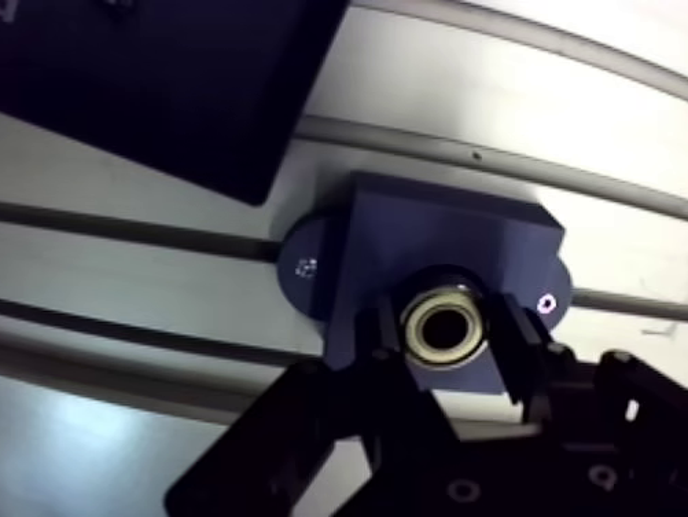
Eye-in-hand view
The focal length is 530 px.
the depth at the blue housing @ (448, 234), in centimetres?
17.3
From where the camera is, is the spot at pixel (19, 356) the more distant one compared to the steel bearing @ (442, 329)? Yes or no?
Yes.
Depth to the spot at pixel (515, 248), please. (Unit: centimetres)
17.5
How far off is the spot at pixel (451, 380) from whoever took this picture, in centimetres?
20.0
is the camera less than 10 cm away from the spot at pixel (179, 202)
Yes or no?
No.
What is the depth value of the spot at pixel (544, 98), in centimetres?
17.6
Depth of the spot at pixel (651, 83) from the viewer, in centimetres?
17.7
